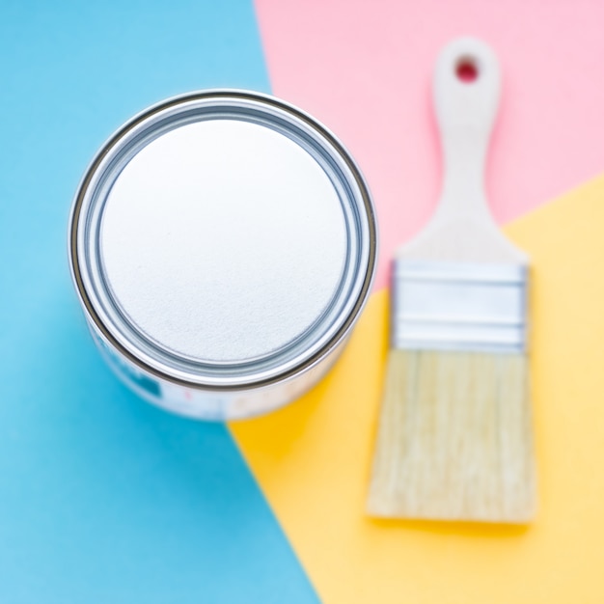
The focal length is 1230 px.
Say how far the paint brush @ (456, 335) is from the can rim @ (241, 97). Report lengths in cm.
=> The distance is about 15.0 centimetres.
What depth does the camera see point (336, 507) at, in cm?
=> Around 53.2 centimetres.
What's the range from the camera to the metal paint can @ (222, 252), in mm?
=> Looks like 429 millimetres.
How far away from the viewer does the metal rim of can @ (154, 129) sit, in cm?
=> Roughly 44.0 centimetres.
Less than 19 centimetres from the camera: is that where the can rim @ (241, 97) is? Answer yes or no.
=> no
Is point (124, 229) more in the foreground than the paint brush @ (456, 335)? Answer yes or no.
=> yes
